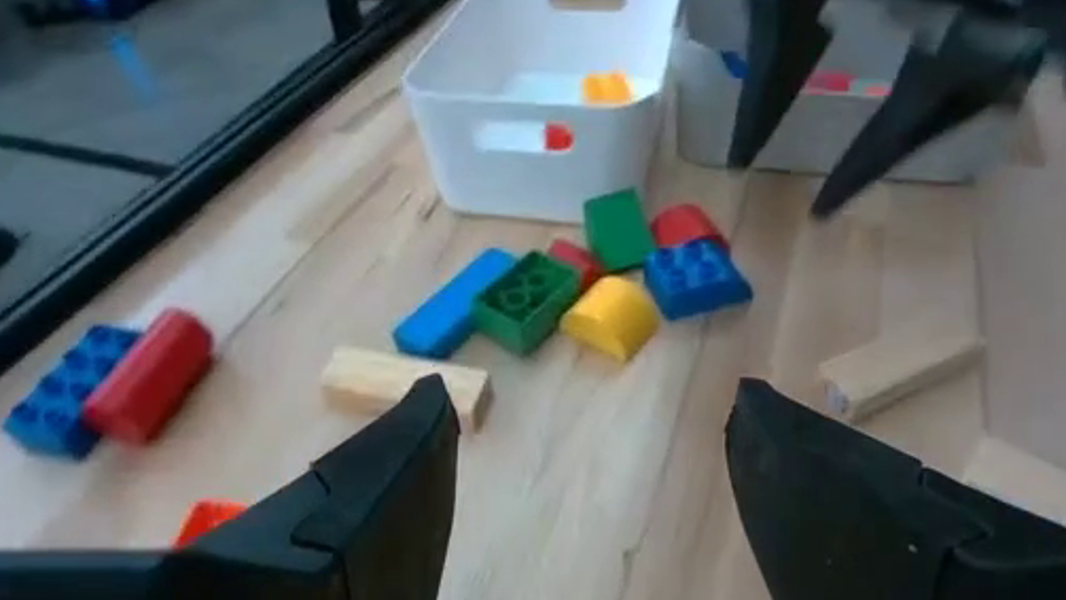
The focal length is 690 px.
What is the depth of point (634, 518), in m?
0.27
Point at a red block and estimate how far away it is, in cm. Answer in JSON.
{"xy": [134, 399], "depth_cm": 30.3}
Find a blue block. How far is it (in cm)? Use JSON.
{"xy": [431, 331], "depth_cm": 32.8}
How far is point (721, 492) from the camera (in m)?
0.27
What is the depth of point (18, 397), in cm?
33.9
